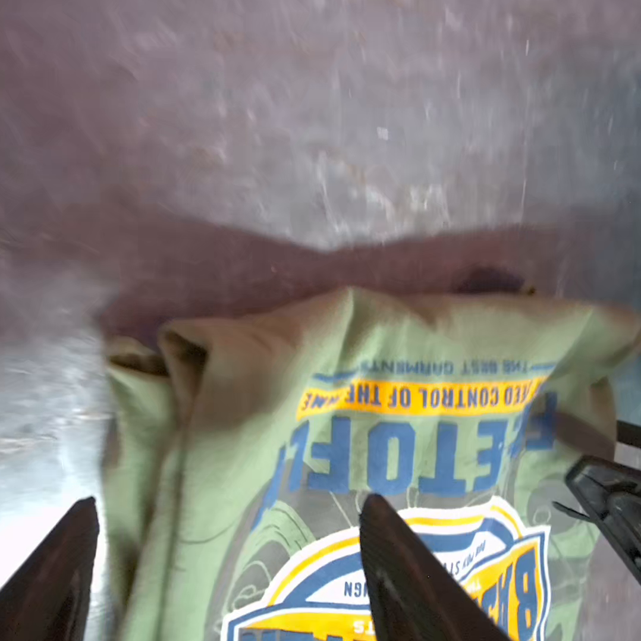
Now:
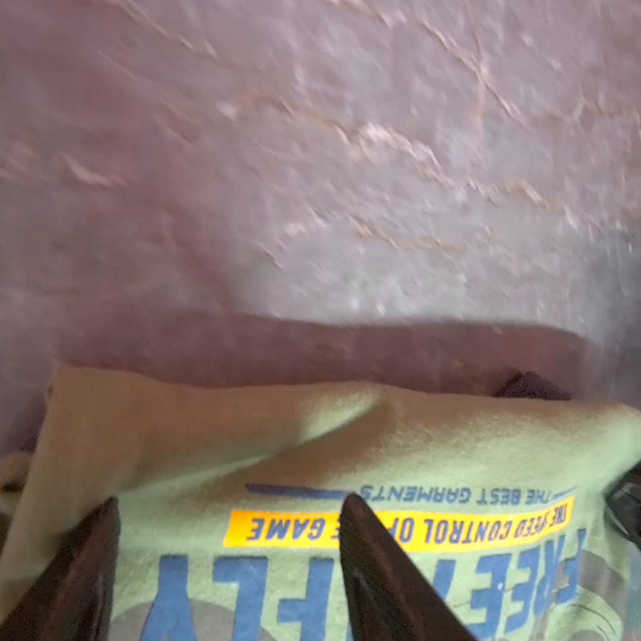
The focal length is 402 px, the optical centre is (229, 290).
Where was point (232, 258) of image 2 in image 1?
[87, 71]
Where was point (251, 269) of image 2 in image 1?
[109, 81]
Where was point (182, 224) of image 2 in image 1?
[30, 42]
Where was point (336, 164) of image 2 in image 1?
out of view
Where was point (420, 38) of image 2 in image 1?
out of view
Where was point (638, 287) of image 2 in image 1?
[542, 86]
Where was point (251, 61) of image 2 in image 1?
out of view
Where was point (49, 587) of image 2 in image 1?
on the gripper
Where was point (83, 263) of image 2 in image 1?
out of view
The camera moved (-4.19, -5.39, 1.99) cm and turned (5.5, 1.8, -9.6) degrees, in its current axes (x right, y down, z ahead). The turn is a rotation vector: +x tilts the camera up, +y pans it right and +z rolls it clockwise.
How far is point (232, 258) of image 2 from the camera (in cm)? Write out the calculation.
In image 1: (87, 71)
Lens distortion: small, but non-square pixels can throw off triangulation
Estimated depth ≈ 11.9 cm
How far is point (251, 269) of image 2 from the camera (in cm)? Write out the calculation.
In image 1: (109, 81)
Lens distortion: small, but non-square pixels can throw off triangulation
Estimated depth ≈ 12.2 cm
